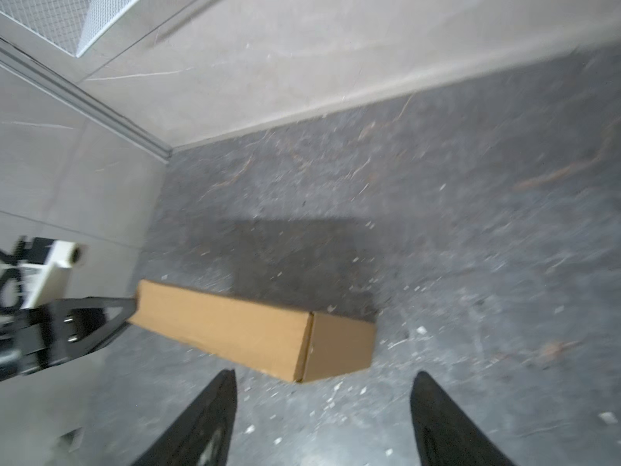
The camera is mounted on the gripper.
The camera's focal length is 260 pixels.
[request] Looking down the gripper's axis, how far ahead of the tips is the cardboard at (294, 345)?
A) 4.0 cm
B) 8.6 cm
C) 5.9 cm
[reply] B) 8.6 cm
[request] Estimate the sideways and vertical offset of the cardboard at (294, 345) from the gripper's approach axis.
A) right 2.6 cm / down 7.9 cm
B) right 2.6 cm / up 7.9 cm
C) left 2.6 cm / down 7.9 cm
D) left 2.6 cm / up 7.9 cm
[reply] C) left 2.6 cm / down 7.9 cm
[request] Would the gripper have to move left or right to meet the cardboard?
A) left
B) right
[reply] A) left
